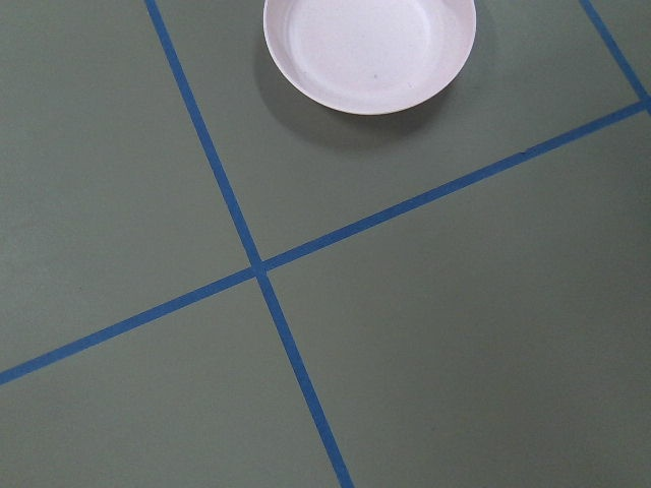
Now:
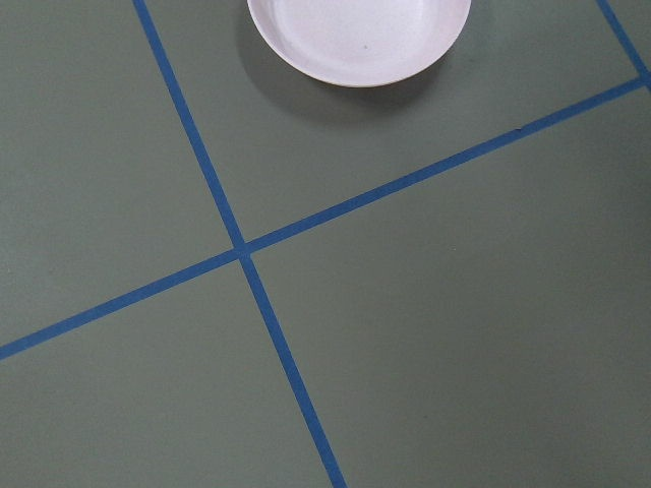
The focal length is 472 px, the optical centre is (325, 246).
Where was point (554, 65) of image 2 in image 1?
[557, 91]
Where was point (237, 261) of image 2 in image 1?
[254, 279]
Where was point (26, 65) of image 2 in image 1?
[60, 96]
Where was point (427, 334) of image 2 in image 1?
[436, 349]
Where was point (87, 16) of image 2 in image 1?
[116, 50]
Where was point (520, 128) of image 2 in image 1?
[524, 151]
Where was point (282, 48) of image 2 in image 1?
[297, 78]
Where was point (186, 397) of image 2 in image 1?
[206, 408]
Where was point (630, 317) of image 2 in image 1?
[633, 333]
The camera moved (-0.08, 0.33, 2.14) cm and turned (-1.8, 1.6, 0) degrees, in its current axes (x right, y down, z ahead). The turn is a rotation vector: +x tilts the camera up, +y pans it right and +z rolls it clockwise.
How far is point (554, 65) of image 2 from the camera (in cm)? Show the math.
Match in image 1: (557, 91)
Lens distortion: small
Corrected for the turn = (557, 91) rotated by (1.8, -1.6, 0) degrees = (543, 77)
Parallax in y = 77 − 65 = 12 px
Pixels from centre = 77 − 246 = -169 px
Depth = (focal length × move down − pixels from centre × move ahead) / parallax = (472 × 0.33 − (-169) × 2.14) / 12 = (155.76 − (-361.66)) / 12 = 517.42 / 12 = 43.1 cm
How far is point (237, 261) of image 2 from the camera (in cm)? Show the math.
Match in image 1: (254, 279)
Lens distortion: small
Corrected for the turn = (254, 279) rotated by (1.8, -1.6, 0) degrees = (241, 264)
Parallax in x = 241 − 237 = 4 px, too small to triangulate
Depth by eye ≈ 40.1 cm
